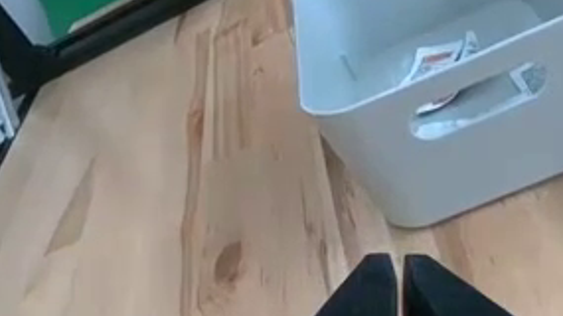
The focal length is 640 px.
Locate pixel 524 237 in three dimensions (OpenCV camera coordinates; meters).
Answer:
(0.105, 0.035, 0.268)

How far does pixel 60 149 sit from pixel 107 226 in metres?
0.177

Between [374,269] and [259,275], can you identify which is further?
[259,275]

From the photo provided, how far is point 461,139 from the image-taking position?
265mm

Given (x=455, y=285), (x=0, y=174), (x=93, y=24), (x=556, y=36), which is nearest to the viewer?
(x=455, y=285)

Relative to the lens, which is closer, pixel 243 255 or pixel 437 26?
pixel 243 255

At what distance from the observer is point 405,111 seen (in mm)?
254

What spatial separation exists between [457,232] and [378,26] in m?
0.187

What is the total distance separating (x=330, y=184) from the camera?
1.190 ft

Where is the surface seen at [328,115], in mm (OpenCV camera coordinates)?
(20, -17, 258)

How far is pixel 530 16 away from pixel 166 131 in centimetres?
28.7

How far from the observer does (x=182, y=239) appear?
1.293 feet

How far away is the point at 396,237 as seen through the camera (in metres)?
0.306

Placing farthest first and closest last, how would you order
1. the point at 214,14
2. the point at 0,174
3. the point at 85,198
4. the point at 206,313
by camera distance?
the point at 214,14, the point at 0,174, the point at 85,198, the point at 206,313

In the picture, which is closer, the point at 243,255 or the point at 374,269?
the point at 374,269

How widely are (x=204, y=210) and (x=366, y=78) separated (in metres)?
0.136

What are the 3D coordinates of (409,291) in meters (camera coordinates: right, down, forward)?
(0.018, 0.019, 0.090)

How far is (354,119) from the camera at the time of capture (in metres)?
0.257

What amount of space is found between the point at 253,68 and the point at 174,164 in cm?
11.5

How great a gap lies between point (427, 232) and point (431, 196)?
2.2 centimetres

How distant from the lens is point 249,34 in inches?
23.25

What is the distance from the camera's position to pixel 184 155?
47.5 cm

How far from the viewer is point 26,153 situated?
0.629m
